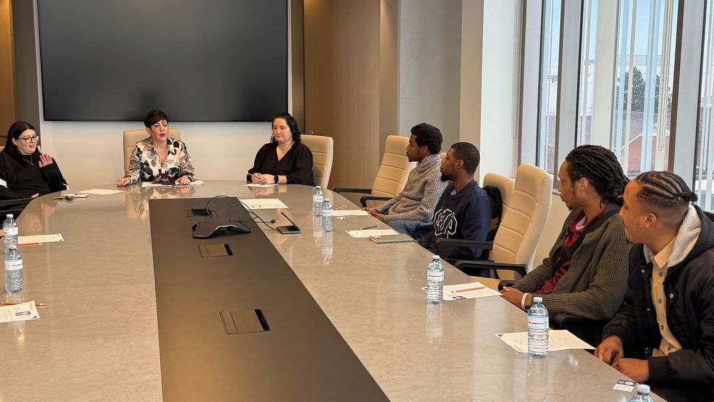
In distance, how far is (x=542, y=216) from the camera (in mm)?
4295

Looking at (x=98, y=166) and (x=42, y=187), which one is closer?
(x=42, y=187)

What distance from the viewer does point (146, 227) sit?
15.3ft

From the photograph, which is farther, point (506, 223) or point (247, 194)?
point (247, 194)

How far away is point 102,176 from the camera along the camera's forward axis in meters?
9.04

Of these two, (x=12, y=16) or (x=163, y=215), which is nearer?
(x=163, y=215)

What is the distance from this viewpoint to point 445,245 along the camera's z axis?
4669mm

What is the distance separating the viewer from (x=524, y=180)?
4.58m

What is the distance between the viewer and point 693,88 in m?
5.49

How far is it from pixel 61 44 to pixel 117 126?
0.91m

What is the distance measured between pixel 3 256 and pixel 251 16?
573cm

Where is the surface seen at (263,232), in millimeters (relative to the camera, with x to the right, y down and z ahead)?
(-470, 161, 4499)

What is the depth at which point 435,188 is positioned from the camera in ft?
18.8

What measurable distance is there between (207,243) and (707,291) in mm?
2349

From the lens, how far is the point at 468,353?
8.05 ft

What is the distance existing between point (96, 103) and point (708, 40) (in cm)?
574

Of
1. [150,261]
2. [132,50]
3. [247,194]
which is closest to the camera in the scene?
[150,261]

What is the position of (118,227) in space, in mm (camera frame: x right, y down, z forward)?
(-1245, 140, 4701)

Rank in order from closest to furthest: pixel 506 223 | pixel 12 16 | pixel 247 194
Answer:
pixel 506 223
pixel 247 194
pixel 12 16

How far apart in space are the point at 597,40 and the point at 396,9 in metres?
2.34

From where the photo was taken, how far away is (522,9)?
749 cm

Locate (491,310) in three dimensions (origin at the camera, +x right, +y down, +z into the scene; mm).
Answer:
(448, 364, 2935)

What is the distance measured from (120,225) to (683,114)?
3.42 meters
